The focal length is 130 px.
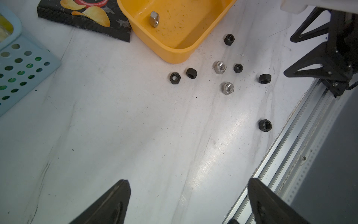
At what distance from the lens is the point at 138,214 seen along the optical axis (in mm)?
229

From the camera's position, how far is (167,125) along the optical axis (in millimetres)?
257

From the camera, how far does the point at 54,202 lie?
208 mm

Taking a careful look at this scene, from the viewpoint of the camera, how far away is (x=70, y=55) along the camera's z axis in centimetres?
23.8

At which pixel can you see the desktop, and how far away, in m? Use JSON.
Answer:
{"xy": [116, 126], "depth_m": 0.239}

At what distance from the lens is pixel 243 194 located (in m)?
0.271

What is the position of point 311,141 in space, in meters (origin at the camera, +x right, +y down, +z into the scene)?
(0.328, 0.070, 0.321)

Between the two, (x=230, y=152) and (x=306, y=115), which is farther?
(x=306, y=115)

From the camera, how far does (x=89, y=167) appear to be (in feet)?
0.732

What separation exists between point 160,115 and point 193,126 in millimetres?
73

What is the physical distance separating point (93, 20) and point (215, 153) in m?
0.349

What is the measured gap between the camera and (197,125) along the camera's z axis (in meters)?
0.268

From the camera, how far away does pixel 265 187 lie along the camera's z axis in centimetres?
8.1

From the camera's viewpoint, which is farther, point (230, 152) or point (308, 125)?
point (308, 125)

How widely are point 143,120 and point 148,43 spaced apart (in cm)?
14.2

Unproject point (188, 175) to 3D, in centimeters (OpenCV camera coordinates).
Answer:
(1.1, 12.0, 25.4)

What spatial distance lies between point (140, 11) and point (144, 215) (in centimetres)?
38.1

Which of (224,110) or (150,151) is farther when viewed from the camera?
(224,110)
